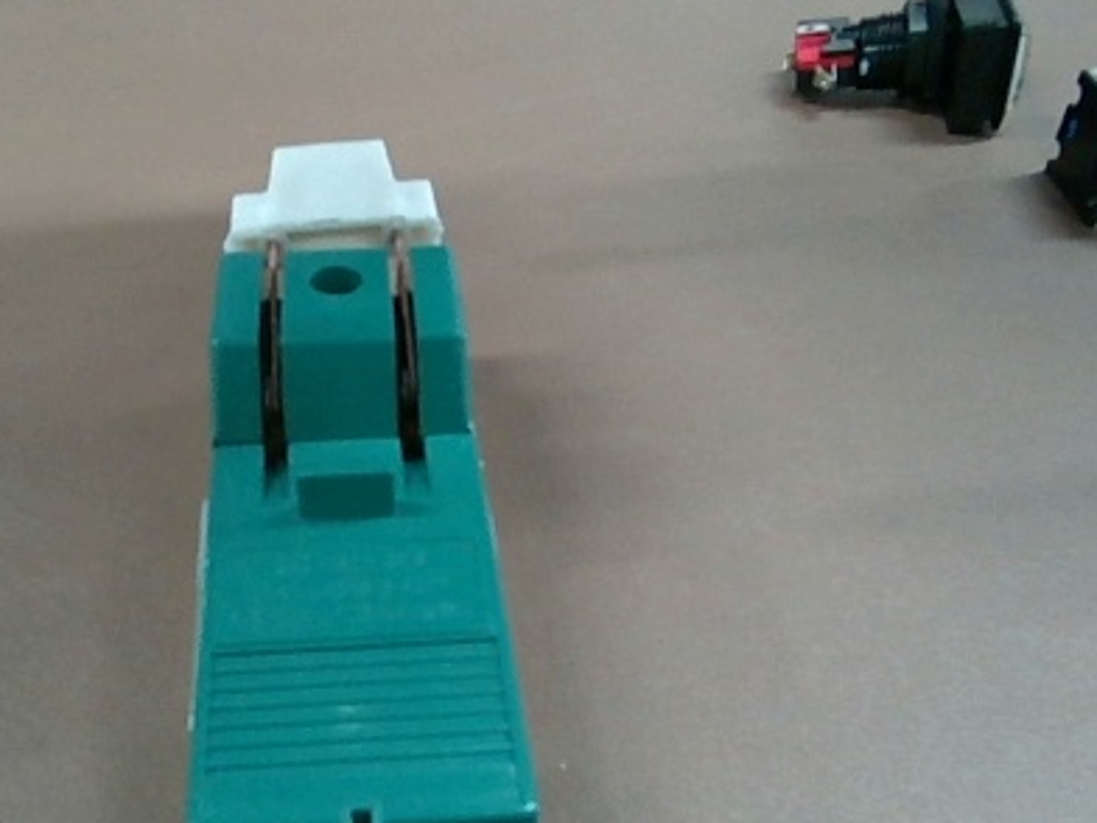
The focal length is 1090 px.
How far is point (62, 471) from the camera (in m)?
0.218
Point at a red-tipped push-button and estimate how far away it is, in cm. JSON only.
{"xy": [924, 51], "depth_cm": 32.3}
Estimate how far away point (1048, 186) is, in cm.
29.8
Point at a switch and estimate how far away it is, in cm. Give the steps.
Position in the image: (356, 614)
Endpoints: (199, 550), (491, 526)
Size in pixels = sqrt((491 - 199)^2 + (550 - 526)^2) = 293 px
Physical size ≈ 4.4 cm
Depth = focal length * physical size / size in pixels = 1090 * 4.4 / 293 = 16.4 cm
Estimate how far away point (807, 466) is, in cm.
21.6
